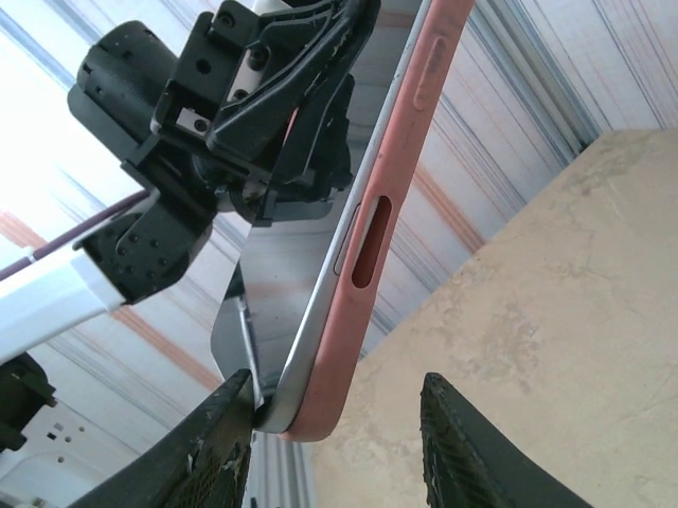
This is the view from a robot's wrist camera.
The phone case at (364, 254) — depth? Measure in meters. Roughly is fine. Number only.

0.10

Estimate how far from the lens the surface at (116, 75) is. Measure in meters. Roughly is fine. Number only.

0.23

How far does the surface at (528, 64) lie from the point of view of this shot? Measure in meters. Roughly is fine. Number only.

0.68

Estimate, in the real 3D scene, the distance from the surface at (482, 71) to the surface at (216, 247). Measure in meters. Roughly is fine. Number only.

0.53

I'd like the distance from the camera to the surface at (645, 245). Measure in meters. Roughly is fine. Number only.

0.47

